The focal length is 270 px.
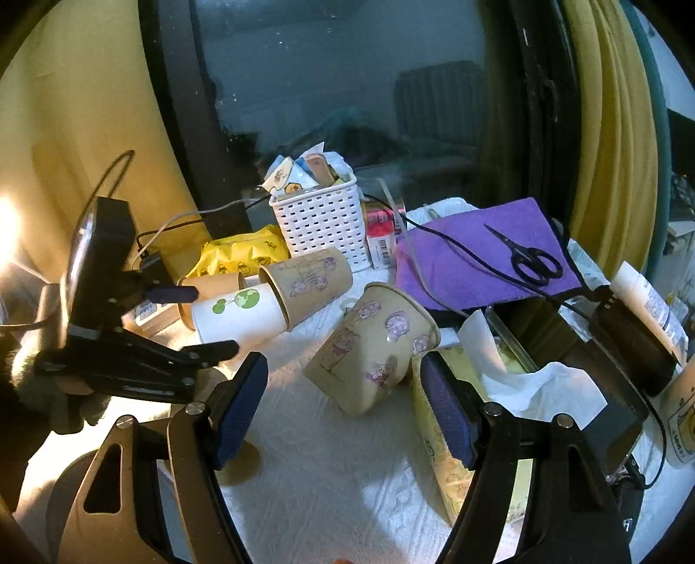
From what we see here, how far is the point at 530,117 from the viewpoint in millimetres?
474

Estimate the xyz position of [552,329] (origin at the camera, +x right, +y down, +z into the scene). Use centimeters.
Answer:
(17.1, 3.6, 16.9)

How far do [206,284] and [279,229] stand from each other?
0.14 m

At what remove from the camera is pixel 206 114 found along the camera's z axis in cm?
30.0

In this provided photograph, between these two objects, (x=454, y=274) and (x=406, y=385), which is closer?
(x=406, y=385)

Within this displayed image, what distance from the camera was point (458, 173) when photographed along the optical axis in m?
0.60

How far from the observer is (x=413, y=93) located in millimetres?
445

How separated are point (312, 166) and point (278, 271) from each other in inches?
5.01

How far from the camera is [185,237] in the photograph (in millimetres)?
335

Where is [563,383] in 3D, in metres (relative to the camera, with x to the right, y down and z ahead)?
(0.111, 0.049, 0.095)

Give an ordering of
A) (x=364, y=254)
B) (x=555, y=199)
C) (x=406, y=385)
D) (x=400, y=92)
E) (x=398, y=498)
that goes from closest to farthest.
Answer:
1. (x=398, y=498)
2. (x=406, y=385)
3. (x=364, y=254)
4. (x=400, y=92)
5. (x=555, y=199)

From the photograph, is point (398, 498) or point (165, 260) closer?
point (398, 498)

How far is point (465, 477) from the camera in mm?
95

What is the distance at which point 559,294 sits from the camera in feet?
0.62

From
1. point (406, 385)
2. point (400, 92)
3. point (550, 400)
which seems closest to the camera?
point (550, 400)

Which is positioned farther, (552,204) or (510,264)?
(552,204)

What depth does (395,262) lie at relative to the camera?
0.31 metres

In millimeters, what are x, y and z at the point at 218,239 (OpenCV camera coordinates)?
(-180, -66, 353)

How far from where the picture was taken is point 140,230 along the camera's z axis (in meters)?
0.29

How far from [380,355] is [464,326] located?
55 mm

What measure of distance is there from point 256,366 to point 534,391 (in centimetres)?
13.8

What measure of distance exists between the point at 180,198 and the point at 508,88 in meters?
0.80

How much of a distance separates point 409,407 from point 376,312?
7.6 cm
